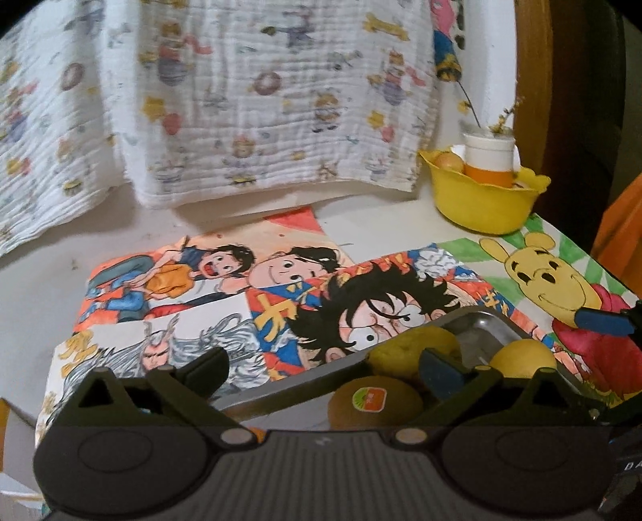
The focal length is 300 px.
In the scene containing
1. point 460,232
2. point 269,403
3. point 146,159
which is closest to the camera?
point 269,403

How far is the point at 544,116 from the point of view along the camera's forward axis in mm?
356

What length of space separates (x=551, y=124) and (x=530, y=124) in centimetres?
4.3

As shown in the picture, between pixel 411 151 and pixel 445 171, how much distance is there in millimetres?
86

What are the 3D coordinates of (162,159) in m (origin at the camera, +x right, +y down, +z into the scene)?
(-0.183, -0.134, 0.281)

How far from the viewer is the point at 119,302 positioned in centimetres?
31.3

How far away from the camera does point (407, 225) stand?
45.2 centimetres

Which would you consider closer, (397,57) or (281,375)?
(281,375)

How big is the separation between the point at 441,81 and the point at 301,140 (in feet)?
0.920

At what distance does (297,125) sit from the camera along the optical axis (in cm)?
36.3

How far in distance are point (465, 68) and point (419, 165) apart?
0.227 metres

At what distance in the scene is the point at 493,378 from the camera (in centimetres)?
8.4

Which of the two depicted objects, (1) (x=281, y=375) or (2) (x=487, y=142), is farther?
(2) (x=487, y=142)

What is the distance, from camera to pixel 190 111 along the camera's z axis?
0.285m

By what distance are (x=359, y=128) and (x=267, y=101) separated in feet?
0.456

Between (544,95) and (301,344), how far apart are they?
1.839ft

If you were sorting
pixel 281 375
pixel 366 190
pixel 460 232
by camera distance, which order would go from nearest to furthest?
pixel 281 375 → pixel 460 232 → pixel 366 190

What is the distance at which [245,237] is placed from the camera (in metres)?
0.431

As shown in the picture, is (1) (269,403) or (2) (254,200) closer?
(1) (269,403)

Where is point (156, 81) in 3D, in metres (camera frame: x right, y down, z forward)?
(-0.185, -0.216, 0.234)

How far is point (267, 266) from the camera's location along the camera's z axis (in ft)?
1.251

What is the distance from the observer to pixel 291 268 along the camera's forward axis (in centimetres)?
37.5

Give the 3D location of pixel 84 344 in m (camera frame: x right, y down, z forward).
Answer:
(-0.268, 0.075, 0.246)
